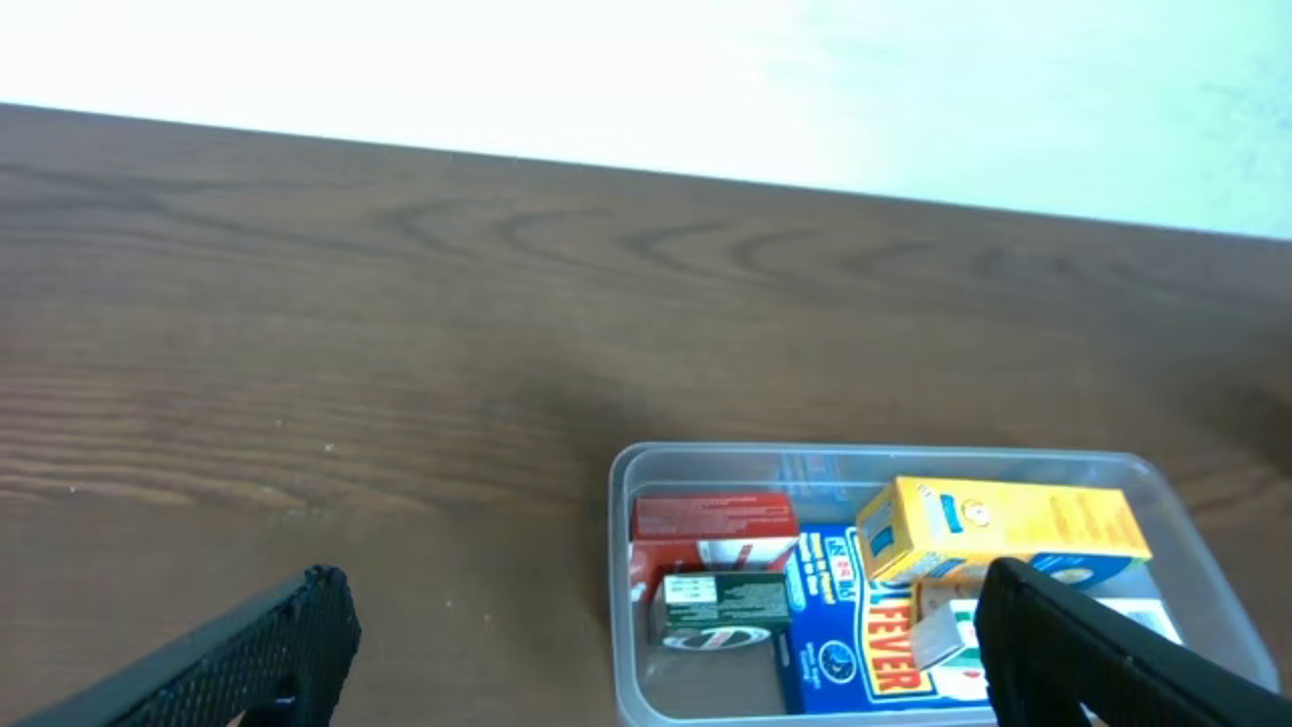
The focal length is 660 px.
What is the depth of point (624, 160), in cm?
60.9
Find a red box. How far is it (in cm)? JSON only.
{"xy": [697, 532], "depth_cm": 32.8}
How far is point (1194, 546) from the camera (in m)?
0.35
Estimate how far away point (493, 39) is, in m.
0.51
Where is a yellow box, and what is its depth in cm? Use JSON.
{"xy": [939, 526], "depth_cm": 34.1}
